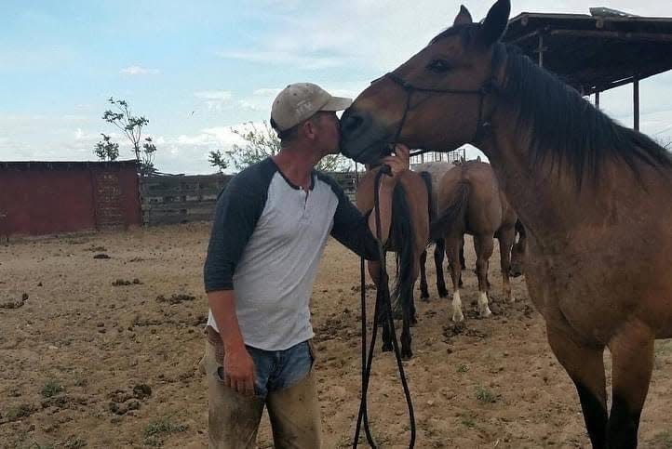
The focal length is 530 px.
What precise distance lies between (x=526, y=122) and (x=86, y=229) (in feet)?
55.0

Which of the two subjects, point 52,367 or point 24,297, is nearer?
point 52,367

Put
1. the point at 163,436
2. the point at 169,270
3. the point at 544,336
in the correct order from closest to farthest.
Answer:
the point at 163,436, the point at 544,336, the point at 169,270

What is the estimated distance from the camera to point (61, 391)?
3932 millimetres

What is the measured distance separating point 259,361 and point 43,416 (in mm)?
2475

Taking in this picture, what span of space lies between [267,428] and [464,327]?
255 centimetres

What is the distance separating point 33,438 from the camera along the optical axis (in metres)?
3.22

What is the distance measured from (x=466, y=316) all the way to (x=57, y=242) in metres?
12.8

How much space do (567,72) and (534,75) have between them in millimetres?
8597

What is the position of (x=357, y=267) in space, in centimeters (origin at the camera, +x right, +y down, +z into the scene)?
(37, 72, 895)

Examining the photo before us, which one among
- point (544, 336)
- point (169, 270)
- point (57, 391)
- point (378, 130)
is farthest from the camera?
point (169, 270)

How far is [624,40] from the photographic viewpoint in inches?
301

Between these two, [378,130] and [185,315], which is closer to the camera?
[378,130]

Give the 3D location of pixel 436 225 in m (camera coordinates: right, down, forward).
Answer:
(1.05, 0.01, 5.51)

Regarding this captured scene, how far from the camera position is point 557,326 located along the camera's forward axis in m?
2.17

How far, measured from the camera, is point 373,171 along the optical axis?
4223 millimetres

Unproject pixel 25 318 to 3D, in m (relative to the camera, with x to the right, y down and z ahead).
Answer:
(-3.48, 1.05, 5.94)

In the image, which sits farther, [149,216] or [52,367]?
[149,216]

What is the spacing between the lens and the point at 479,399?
3.57 metres

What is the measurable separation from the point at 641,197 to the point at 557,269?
415 mm

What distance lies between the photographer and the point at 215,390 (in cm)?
188

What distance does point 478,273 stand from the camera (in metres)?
5.74

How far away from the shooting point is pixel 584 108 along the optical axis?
2049 mm
